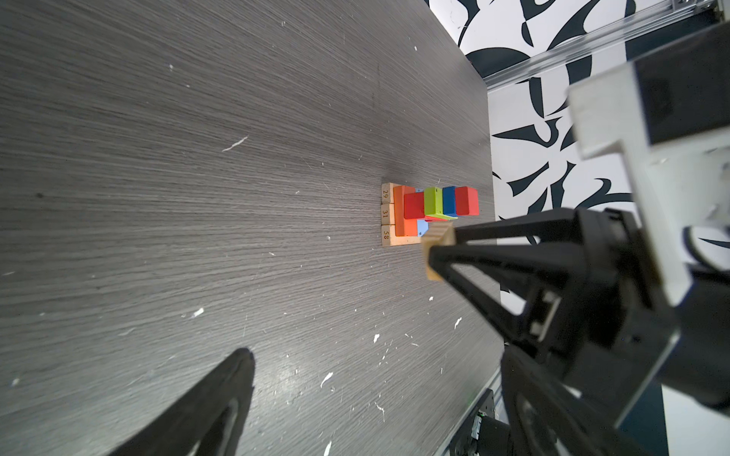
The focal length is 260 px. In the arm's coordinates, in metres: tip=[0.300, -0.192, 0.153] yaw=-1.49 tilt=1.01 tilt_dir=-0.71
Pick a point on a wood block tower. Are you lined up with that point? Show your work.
Wood block tower: at (430, 205)
Spot straight below the gripper: (225, 317)
Gap right in the picture: about 0.177 m
Gap up in the picture: about 0.095 m
Picture right, in the arm's axes = (cos(yaw), sin(yaw)) = (cos(-1.49), sin(-1.49)) = (0.081, -0.997)
Picture up, in the arm's axes = (-sin(yaw), cos(yaw)) = (0.997, 0.081)
Move = gap right * picture right + gap up * picture up = 0.177 * (0.081, -0.997) + 0.095 * (0.997, 0.081) = (0.109, -0.169) m
Target = tip + move = (0.300, -0.192) + (0.109, -0.169) = (0.409, -0.361) m
Length of the move = sqrt(0.109^2 + (-0.169)^2) = 0.201 m
Lined up (within 0.02 m)? 0.201 >= 0.02, so no
